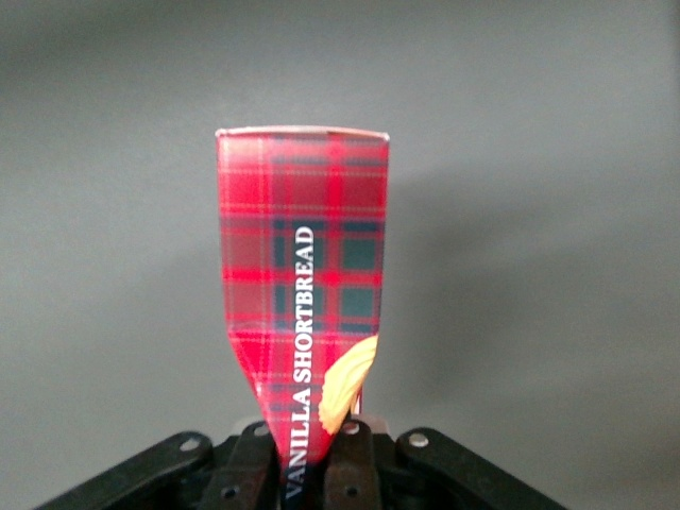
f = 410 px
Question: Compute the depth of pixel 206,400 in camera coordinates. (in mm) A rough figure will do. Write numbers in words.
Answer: Four hundred twenty-four millimetres

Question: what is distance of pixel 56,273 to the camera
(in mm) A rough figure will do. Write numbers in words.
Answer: Four hundred three millimetres

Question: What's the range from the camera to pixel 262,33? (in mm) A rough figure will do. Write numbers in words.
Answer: Three hundred fifty-three millimetres

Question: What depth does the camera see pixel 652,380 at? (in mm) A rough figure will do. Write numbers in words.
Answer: Four hundred millimetres

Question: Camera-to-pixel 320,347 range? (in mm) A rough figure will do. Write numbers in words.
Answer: Ninety-nine millimetres

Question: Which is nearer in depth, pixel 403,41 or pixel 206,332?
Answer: Pixel 403,41

